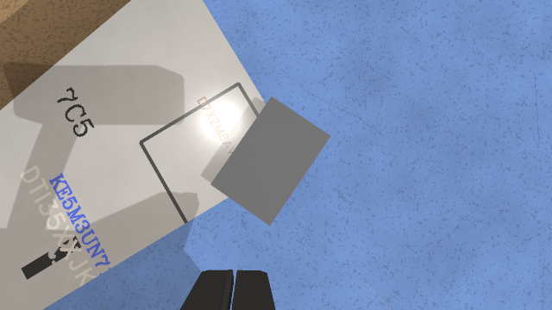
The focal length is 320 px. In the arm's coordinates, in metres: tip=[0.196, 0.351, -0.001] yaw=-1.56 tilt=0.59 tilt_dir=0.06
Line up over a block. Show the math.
Block: at (270, 160)
Where the gripper would land: (259, 227)
Error right in the picture ≈ 0.006 m
Error up in the picture ≈ 0.034 m
Picture right, in the arm's axes = (cos(yaw), sin(yaw)) = (cos(-1.56), sin(-1.56)) = (0.011, -1.000)
Picture up, in the arm's axes = (-sin(yaw), cos(yaw)) = (1.000, 0.011)
Move = error right × picture right + error up × picture up = 0.006 × (0.011, -1.000) + 0.034 × (1.000, 0.011) = (0.034, -0.006) m
Goal = tip + move = (0.196, 0.351) + (0.034, -0.006) = (0.230, 0.345) m
Distance to move = √(0.034² + (-0.006)²) = 0.035 m
Lined up already (within 0.02 m)? 0.035 ≥ 0.02, so no
